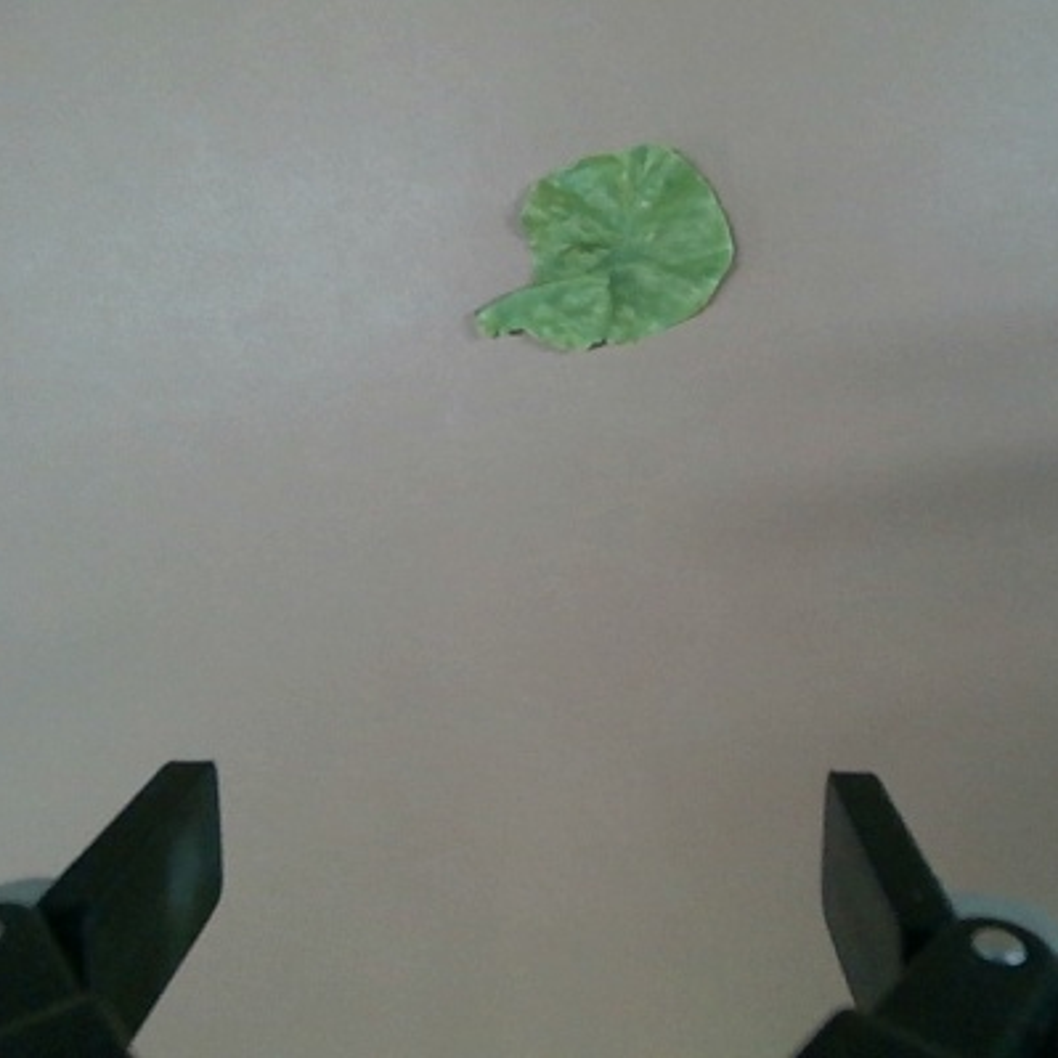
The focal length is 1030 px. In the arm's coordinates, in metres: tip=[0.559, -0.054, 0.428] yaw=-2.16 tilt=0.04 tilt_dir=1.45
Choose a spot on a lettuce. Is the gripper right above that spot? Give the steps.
Lettuce: pixel (611, 250)
Spot straight below the gripper: (597, 463)
Offset right in the picture ≈ 0.009 m
Offset up in the picture ≈ 0.119 m
Picture right, in the arm's axes = (cos(yaw), sin(yaw)) = (cos(-2.16), sin(-2.16)) = (-0.556, -0.831)
Picture up, in the arm's axes = (-sin(yaw), cos(yaw)) = (0.831, -0.556)
Move = offset right × picture right + offset up × picture up = 0.009 × (-0.556, -0.831) + 0.119 × (0.831, -0.556) = (0.094, -0.074) m
Goal = tip + move = (0.559, -0.054) + (0.094, -0.074) = (0.653, -0.128) m
Length of the move = √(0.094² + (-0.074)²) = 0.120 m
Lined up (within 0.02 m)? 0.120 ≥ 0.02, so no
